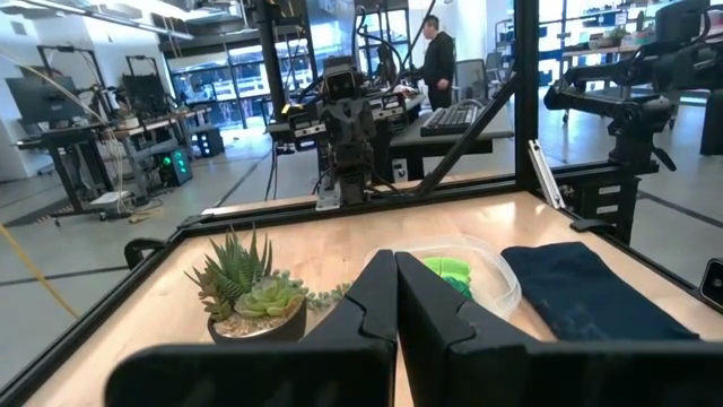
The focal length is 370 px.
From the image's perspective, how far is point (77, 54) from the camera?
150.17 inches

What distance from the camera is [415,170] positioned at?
122.1 cm

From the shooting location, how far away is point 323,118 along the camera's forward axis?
0.556 metres

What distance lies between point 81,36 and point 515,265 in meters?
5.414

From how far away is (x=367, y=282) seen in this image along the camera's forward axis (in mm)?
84

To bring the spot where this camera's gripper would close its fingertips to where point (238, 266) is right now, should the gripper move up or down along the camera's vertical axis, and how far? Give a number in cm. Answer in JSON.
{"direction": "down", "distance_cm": 4.4}

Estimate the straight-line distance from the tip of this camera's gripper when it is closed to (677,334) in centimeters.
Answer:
36.8

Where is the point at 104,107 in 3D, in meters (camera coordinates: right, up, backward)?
(-2.548, 0.971, -3.548)

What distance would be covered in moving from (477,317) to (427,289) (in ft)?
0.047

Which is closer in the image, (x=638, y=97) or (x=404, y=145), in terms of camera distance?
(x=638, y=97)

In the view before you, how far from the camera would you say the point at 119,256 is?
2669 millimetres

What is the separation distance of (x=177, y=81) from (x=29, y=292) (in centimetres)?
316.9

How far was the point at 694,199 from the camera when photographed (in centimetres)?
229.6

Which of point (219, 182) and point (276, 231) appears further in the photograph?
point (219, 182)

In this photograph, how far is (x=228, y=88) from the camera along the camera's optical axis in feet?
15.333

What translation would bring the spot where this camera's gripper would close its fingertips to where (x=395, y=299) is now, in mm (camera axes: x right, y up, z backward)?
(-4, 0, 34)

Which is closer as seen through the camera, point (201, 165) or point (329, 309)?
point (329, 309)

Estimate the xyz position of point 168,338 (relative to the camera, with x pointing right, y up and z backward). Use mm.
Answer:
(-242, -163, -450)

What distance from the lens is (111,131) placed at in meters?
3.527

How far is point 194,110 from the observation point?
4547 millimetres

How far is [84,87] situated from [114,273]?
2361mm

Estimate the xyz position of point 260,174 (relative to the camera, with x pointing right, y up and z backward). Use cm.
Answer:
(-113.3, 35.3, -398.4)

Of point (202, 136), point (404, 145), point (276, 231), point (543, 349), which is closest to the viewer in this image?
point (543, 349)

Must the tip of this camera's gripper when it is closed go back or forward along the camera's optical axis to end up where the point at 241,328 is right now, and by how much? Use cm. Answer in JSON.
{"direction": "forward", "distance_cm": 24.3}

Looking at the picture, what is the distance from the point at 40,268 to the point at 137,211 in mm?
998

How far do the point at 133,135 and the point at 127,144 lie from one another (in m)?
0.166

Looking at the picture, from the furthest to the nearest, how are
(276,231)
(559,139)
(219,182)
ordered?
(219,182) → (559,139) → (276,231)
